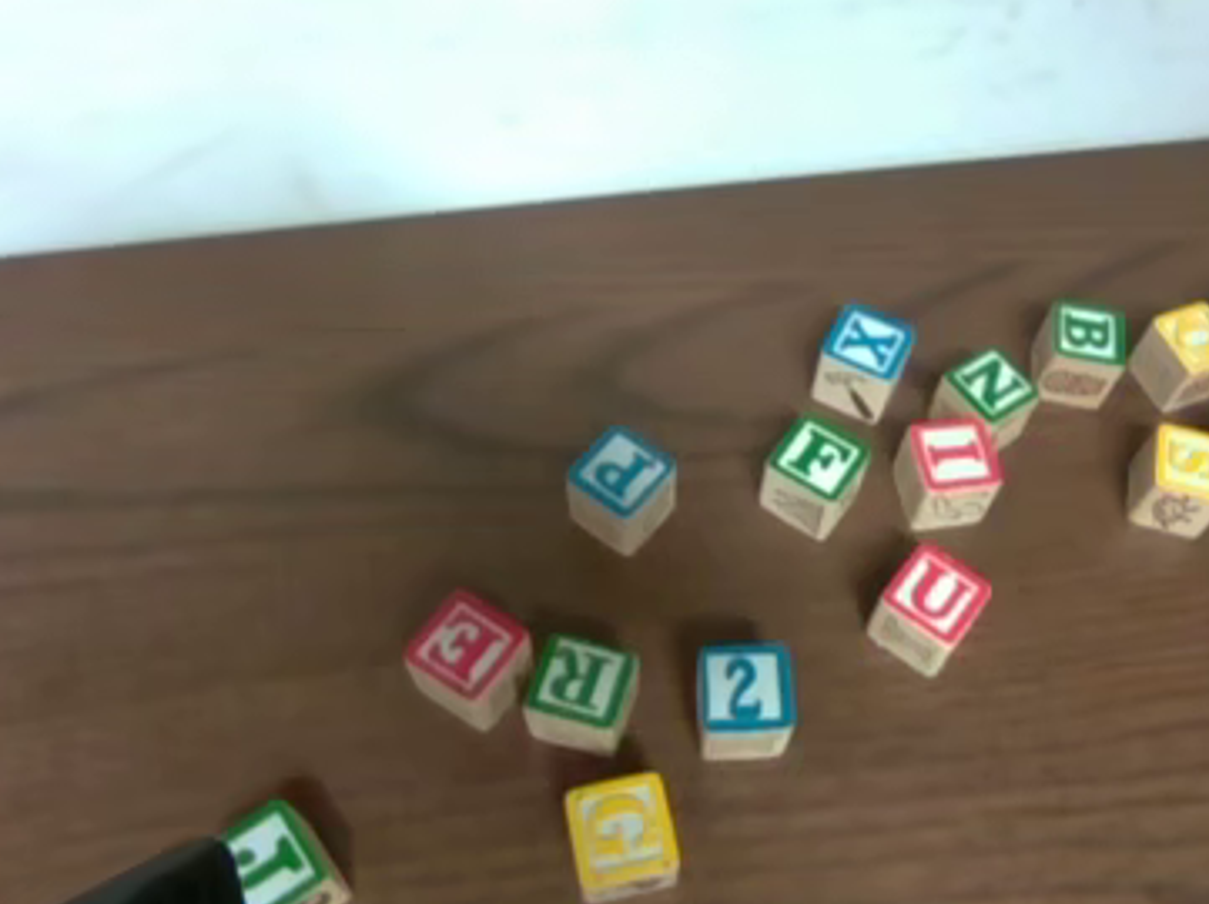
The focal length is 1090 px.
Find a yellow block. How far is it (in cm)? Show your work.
Pixel: (624, 835)
Endpoints: (608, 782), (637, 896)
Size in the image = sqrt((637 - 608)**2 + (896 - 782)**2) = 118 px
Real size ~ 3.5 cm
Distance = focal length * real size / size in the image = 1090 * 3.5 / 118 = 32.3 cm
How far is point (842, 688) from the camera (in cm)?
39.2
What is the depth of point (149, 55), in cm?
39.3
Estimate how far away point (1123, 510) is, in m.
0.440
